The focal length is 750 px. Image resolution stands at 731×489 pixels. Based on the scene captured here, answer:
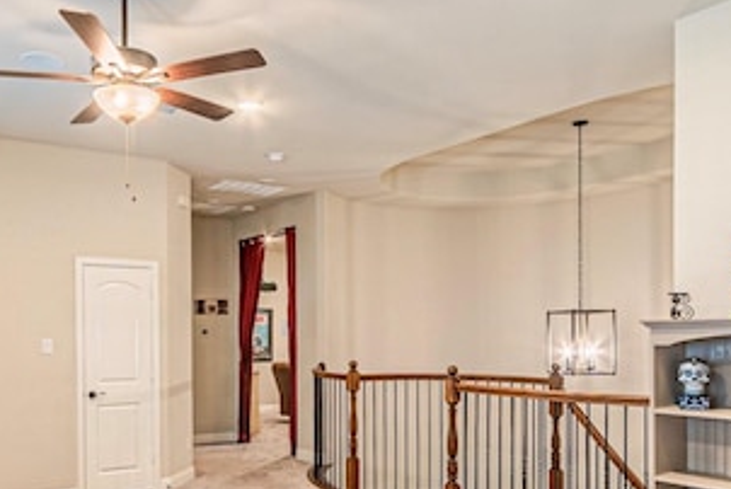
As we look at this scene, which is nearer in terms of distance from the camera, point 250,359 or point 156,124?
point 156,124

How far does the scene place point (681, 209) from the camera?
3.94 meters

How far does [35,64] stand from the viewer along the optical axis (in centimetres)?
417

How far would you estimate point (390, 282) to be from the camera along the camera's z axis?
8777 millimetres

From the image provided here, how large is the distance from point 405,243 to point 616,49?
188 inches

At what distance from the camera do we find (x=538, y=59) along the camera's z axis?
14.6 feet

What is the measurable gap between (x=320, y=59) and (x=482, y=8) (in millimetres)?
1006

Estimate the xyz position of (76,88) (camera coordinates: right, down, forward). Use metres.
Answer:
(-1.86, -0.99, 4.69)

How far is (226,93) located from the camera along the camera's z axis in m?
4.87

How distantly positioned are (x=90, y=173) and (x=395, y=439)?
446 cm

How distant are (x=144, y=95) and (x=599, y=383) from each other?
6.15m

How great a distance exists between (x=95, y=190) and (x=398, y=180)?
345 cm

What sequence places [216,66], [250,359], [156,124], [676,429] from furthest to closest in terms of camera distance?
[250,359], [156,124], [676,429], [216,66]

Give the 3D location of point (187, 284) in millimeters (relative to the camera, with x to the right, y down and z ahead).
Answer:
(-1736, 395, 7050)

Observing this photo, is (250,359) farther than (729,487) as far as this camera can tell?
Yes

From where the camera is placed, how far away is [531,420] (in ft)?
26.8

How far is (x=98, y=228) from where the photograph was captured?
6.21m

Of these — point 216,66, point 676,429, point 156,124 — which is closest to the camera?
point 216,66

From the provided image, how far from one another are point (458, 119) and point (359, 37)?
5.82ft

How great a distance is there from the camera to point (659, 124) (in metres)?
7.00

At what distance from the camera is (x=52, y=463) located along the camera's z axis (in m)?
5.71

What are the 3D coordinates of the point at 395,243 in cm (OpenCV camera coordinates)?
(32, 1, 885)

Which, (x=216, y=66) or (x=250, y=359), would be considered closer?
(x=216, y=66)
